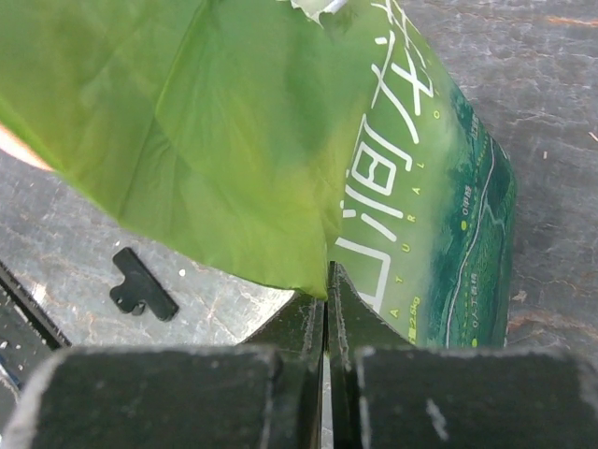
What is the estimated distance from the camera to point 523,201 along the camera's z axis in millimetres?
316

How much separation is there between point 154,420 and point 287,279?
0.083 m

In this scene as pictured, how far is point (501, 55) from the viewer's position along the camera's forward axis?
1.123 ft

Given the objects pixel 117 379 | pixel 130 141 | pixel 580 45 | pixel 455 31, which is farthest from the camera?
pixel 455 31

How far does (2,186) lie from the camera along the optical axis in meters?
0.577

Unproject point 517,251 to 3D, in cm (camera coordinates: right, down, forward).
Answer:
(17.7, 2.2, 31.2)

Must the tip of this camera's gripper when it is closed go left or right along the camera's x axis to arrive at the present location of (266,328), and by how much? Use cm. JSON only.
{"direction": "left", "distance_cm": 1.7}

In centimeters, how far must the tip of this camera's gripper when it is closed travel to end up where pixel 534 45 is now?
31.9

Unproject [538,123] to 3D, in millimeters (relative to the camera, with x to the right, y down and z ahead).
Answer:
(201, -85, 321)

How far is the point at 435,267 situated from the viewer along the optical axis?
0.183 meters

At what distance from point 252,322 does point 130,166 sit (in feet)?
1.050

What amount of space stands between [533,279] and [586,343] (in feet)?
0.193

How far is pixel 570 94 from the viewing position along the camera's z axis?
0.314 meters

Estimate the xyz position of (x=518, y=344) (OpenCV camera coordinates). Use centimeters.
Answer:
(17.2, 9.4, 30.1)

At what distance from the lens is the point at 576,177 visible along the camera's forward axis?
30.3cm

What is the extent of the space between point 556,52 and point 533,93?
0.129ft

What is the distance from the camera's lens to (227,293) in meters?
0.411

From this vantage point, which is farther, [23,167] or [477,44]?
[23,167]

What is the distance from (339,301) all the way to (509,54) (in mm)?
339

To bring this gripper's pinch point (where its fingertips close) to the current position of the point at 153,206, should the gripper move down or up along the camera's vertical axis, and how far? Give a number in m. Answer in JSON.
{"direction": "up", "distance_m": 0.022}

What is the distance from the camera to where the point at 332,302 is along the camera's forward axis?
0.106m

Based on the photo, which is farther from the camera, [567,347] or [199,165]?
[567,347]

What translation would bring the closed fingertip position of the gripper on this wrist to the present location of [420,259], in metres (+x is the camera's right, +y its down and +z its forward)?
(0.043, -0.003, 0.024)

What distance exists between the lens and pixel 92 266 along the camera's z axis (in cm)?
48.8

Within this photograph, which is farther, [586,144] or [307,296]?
[586,144]

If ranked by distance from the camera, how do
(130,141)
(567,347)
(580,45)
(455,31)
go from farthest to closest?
(455,31), (580,45), (567,347), (130,141)

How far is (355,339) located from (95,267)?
47.5 centimetres
